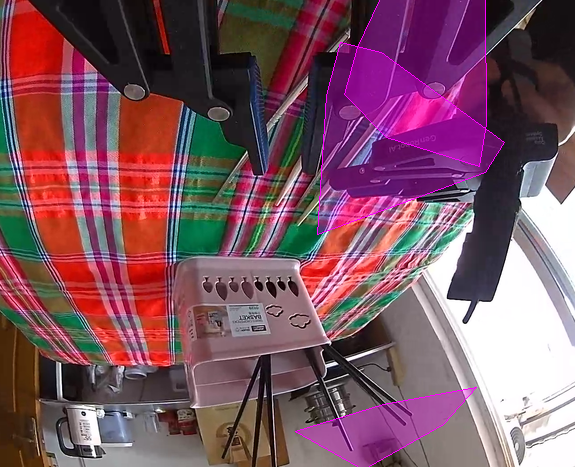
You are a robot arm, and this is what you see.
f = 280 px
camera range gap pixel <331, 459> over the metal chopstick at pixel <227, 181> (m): 1.050
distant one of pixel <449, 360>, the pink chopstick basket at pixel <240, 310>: pixel <449, 360>
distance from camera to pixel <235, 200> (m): 0.232
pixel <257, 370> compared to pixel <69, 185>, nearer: pixel <69, 185>
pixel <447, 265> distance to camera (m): 1.658
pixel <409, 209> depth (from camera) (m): 0.323
